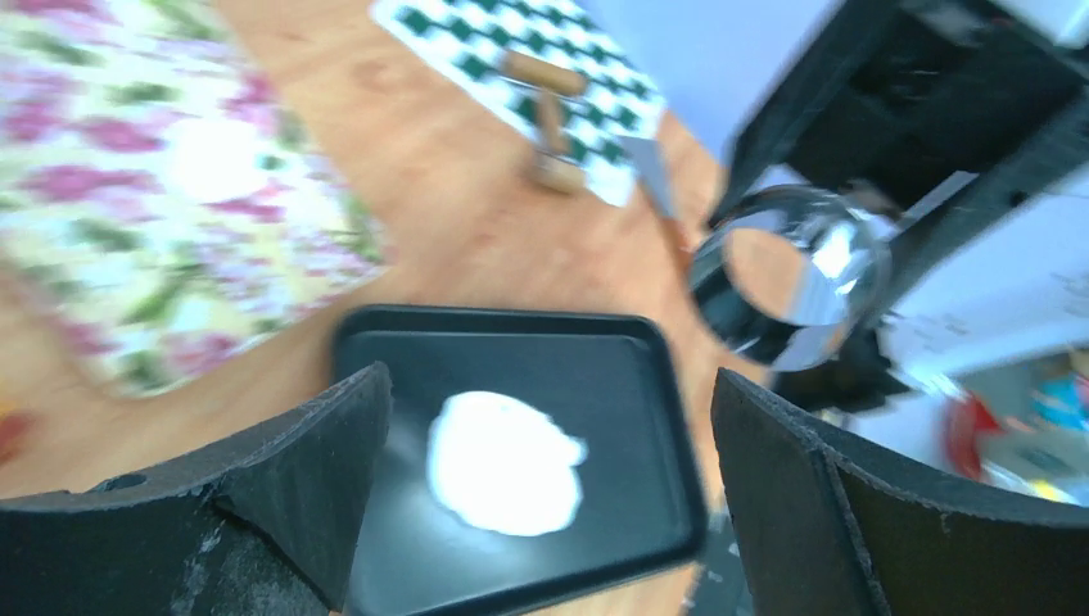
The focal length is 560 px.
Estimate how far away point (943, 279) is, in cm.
80.5
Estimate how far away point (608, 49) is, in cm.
76.4
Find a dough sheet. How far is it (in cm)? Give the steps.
Position in the image: (501, 462)
Opposite edges: (489, 529), (521, 402)
Apparent size = √((521 - 489)² + (529 - 402)²) = 131 px
Actual size ≈ 10.8 cm
Distance = focal length × actual size / apparent size = 560 × 10.8 / 131 = 46.2 cm
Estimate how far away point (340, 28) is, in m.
0.539
